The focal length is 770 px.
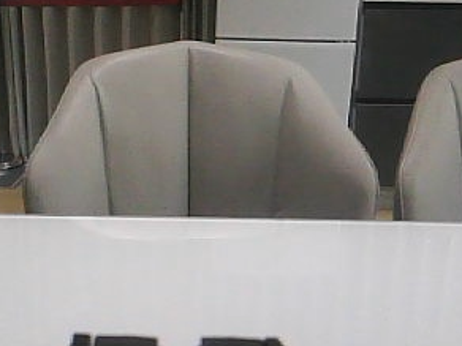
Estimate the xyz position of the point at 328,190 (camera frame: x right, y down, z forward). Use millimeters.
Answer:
(137, 25, 1104)

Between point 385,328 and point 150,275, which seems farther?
point 150,275

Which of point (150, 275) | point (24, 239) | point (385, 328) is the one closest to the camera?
point (385, 328)

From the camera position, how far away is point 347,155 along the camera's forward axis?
1098mm

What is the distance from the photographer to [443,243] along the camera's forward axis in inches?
32.77

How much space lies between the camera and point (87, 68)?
115.4 cm

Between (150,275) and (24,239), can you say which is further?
(24,239)

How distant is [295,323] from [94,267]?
0.212 m

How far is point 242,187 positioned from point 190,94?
0.540 feet

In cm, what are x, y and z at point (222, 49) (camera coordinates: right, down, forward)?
(-1.4, -19.0, 121.0)

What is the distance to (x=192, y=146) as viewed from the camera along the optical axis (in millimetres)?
1183

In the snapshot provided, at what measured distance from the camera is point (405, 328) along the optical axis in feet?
2.073

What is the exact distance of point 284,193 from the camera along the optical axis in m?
1.143

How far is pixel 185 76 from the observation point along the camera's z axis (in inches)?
46.89

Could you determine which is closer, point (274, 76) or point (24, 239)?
point (24, 239)

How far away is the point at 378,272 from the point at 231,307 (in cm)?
16.6

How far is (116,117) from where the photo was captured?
1.132m

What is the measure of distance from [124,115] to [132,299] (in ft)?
1.693

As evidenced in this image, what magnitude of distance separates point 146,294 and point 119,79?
0.533m

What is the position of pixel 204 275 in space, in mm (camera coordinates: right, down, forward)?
(-25, 97, 726)

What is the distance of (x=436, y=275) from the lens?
0.746 metres

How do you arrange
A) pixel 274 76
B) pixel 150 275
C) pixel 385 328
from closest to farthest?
pixel 385 328 < pixel 150 275 < pixel 274 76

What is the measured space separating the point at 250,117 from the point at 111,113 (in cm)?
20.7
